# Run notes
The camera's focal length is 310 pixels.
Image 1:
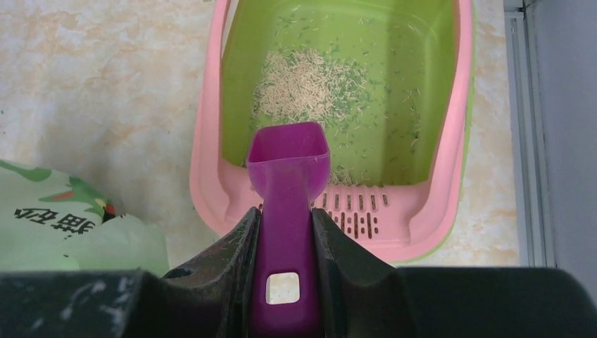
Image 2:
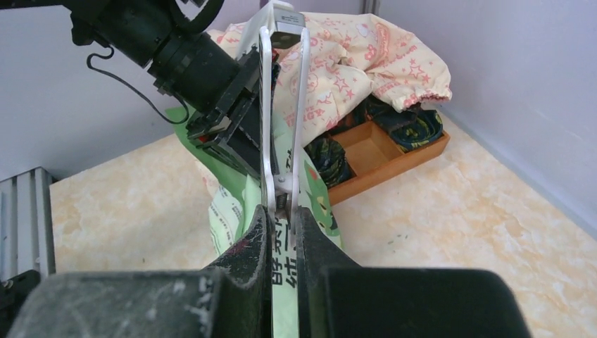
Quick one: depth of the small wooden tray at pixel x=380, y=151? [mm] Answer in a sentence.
By my estimate, the small wooden tray at pixel x=380, y=151 is 533 mm from the camera.

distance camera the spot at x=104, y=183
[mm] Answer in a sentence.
By my estimate, the spot at x=104, y=183 is 535 mm from the camera.

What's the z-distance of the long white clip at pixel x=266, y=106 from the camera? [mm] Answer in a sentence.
The z-distance from the camera to the long white clip at pixel x=266, y=106 is 129 mm.

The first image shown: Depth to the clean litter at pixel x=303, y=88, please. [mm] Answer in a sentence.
The camera sees the clean litter at pixel x=303, y=88 at a depth of 417 mm.

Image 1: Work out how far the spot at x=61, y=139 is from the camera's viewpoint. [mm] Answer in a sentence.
The distance from the camera to the spot at x=61, y=139 is 417 mm.

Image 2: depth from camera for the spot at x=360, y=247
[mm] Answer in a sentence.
Along the camera's viewing axis, the spot at x=360, y=247 is 444 mm out.

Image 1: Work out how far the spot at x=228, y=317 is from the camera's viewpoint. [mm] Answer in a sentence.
Relative to the camera, the spot at x=228, y=317 sits at a depth of 65 mm.

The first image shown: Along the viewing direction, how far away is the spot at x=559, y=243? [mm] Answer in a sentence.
The depth of the spot at x=559, y=243 is 396 mm.

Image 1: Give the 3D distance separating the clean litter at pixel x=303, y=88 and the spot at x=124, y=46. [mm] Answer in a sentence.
The direct distance between the clean litter at pixel x=303, y=88 and the spot at x=124, y=46 works out to 269 mm.

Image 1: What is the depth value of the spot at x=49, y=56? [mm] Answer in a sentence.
The spot at x=49, y=56 is at a depth of 437 mm.

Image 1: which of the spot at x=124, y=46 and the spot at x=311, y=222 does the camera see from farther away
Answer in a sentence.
When the spot at x=124, y=46 and the spot at x=311, y=222 are compared by camera distance, the farther is the spot at x=124, y=46.

